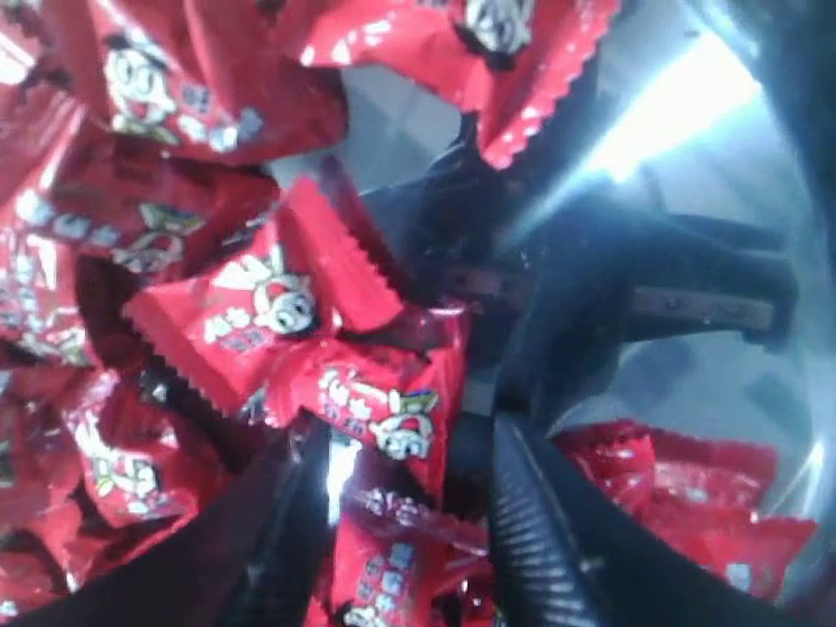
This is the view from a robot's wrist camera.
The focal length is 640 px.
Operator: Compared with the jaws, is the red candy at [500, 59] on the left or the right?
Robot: Right.
